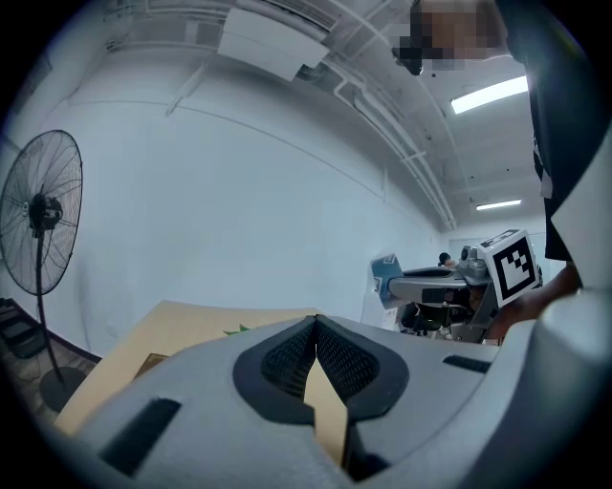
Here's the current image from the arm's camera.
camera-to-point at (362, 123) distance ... 182 cm
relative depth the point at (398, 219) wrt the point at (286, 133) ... 90 cm
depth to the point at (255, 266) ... 95 cm
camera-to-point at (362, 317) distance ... 146 cm
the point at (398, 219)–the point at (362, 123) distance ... 163 cm
